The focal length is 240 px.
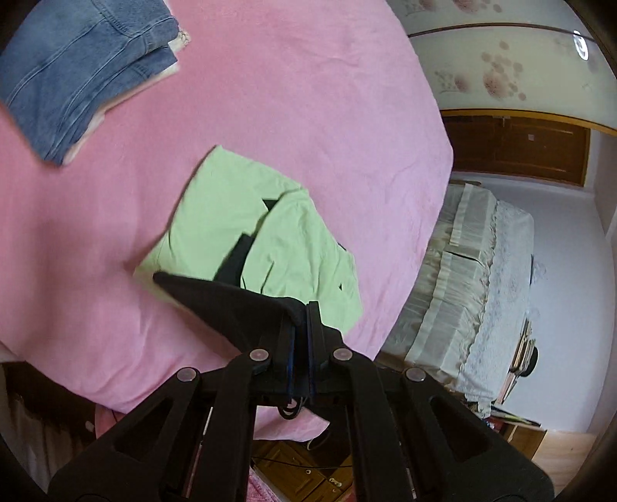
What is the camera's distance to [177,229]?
0.38 meters

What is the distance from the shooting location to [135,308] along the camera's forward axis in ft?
1.17

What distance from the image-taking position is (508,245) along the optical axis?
4.885ft
